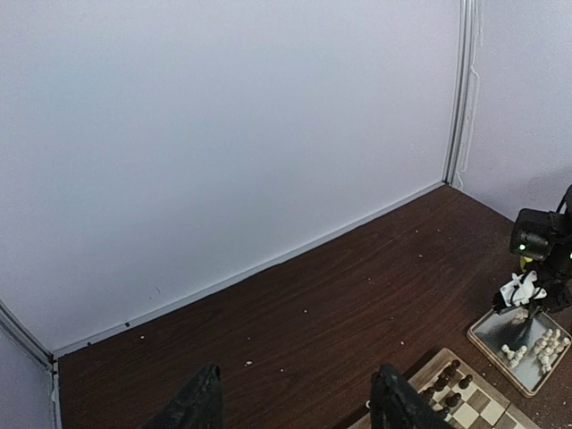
Now find how far the spot at pixel <122, 195> is from the spot at pixel <314, 115>.
a. 0.123 m
b. 0.365 m
c. 0.628 m
d. 0.212 m

b

Out of the spot at pixel <383, 320> and the spot at pixel <122, 195>, which one is the farther away?
a. the spot at pixel <383, 320>
b. the spot at pixel <122, 195>

a

Figure out whether the spot at pixel <311, 191> or the spot at pixel <152, 362> is nearer the camera.
a. the spot at pixel <311, 191>
b. the spot at pixel <152, 362>

b

Estimate the camera's range to the spot at pixel <526, 46>.
a. 0.503 m
b. 0.236 m

a

how far is the spot at pixel <311, 191> from the spot at pixel <383, 320> in real life
a. 0.062 m
b. 0.176 m
c. 0.105 m
d. 0.295 m

d

What is the distance between the camera and the spot at pixel <314, 115>?
a. 0.540 m
b. 2.059 m
c. 1.054 m

a

what is distance of the spot at pixel <287, 164> to the camera
a. 0.928 m
b. 0.561 m

b

